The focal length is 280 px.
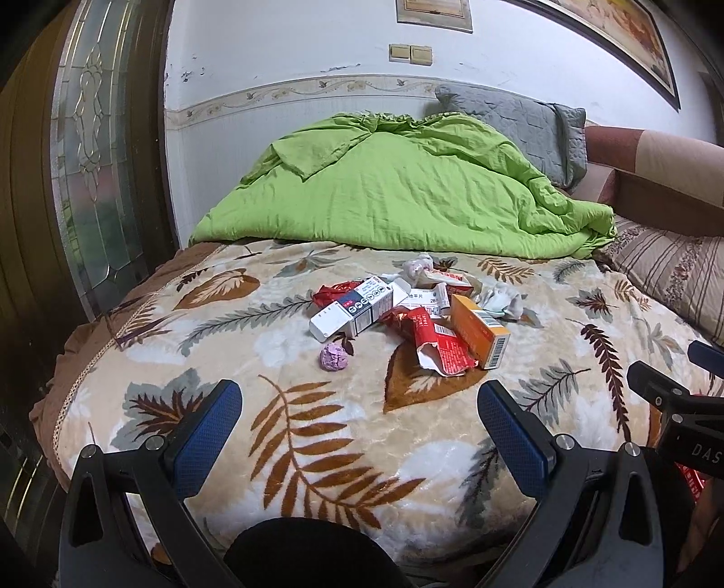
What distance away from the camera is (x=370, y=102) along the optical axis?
86.5 cm

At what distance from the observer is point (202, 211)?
1.057 metres

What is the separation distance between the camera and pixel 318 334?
0.329 meters

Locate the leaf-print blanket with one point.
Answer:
(317, 434)

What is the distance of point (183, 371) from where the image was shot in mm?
273

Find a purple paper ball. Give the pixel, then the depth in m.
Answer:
(334, 356), 0.282 m

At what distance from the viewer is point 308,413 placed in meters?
0.238

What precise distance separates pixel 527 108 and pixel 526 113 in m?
0.024

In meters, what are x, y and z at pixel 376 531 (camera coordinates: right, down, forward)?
(0.012, 0.174, 0.157)

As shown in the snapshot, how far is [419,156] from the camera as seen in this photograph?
77.8 centimetres

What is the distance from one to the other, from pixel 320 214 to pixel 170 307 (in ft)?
1.360

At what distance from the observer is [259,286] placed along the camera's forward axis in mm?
478

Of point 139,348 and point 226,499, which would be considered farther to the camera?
point 139,348

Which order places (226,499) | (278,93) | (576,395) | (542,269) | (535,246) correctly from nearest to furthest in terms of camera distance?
(226,499) < (576,395) < (542,269) < (535,246) < (278,93)

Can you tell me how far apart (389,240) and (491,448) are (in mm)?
532

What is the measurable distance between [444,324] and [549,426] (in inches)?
7.63

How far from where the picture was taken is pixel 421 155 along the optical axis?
2.590 ft

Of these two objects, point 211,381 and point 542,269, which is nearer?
point 211,381

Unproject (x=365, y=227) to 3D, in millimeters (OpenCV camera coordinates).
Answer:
(12, -178, 659)
